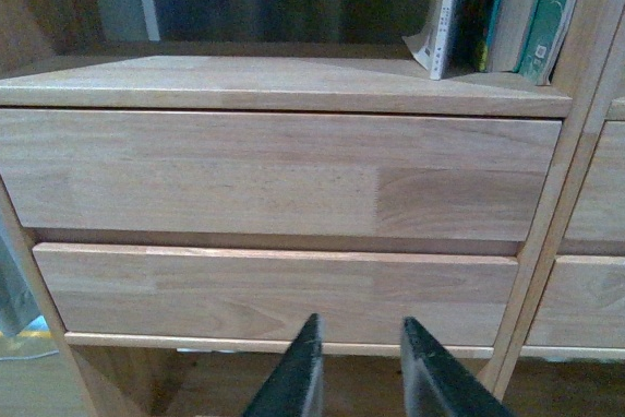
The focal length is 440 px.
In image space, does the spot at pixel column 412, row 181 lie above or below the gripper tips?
above
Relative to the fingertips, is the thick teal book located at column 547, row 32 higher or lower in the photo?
higher
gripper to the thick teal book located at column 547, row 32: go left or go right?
right
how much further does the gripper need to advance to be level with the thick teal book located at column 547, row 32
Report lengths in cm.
37.1
